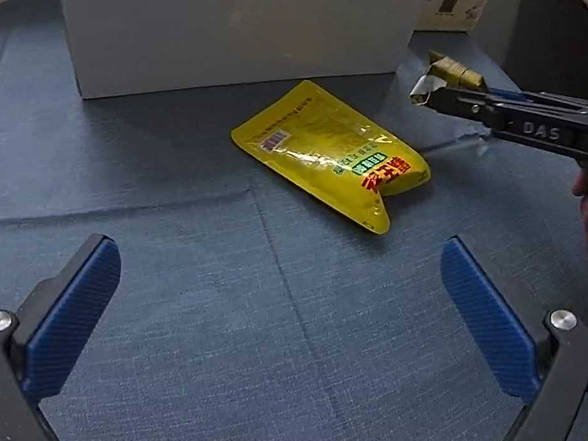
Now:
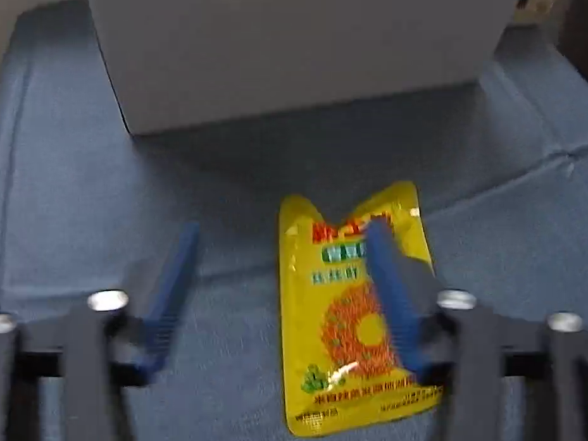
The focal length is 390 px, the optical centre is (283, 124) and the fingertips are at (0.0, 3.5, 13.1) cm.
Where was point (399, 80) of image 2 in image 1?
[316, 63]
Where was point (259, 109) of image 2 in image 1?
[191, 84]
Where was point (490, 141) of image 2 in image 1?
[401, 120]
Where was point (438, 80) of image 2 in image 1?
[357, 67]
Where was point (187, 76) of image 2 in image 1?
[132, 47]
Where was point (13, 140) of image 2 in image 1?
out of view
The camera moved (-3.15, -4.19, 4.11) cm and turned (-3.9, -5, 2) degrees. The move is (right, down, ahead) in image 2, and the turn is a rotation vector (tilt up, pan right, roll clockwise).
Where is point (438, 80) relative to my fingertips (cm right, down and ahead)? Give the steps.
Match in image 1: (357, 67)
Lens distortion: too large to triangulate
Depth by eye ≈ 29.3 cm
Right of the camera ≈ 12.3 cm
Down from the camera ≈ -3.5 cm
Offset = (right, down, depth) − fingertips = (12.3, -3.5, 29.3) − (0.0, 3.5, 13.1) = (12.3, -7.0, 16.2) cm
If I closed now, would that point be between the fingertips? no
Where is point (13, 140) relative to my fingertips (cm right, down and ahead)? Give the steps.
Match in image 1: out of view, so can't triangulate
Depth by eye ≈ 23.6 cm
Right of the camera ≈ -19.8 cm
Down from the camera ≈ 1.1 cm
Offset = (right, down, depth) − fingertips = (-19.8, 1.1, 23.6) − (0.0, 3.5, 13.1) = (-19.8, -2.4, 10.5) cm
If I closed now, would that point be between the fingertips? no
